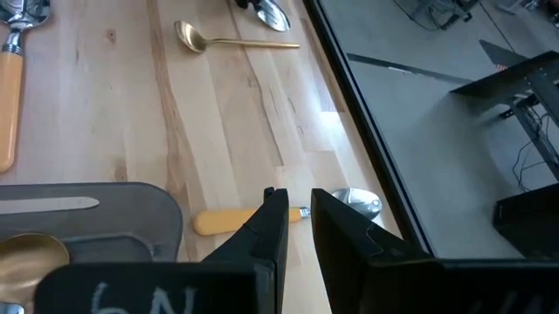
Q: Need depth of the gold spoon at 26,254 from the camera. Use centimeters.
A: about 16.4 centimeters
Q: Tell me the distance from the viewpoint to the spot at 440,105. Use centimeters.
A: about 231.3 centimeters
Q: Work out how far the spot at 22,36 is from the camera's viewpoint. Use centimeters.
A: about 23.5 centimeters
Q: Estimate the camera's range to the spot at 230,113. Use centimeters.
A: about 29.5 centimeters
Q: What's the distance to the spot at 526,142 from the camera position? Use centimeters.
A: about 268.3 centimeters
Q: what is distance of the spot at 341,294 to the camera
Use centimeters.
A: about 7.4 centimeters
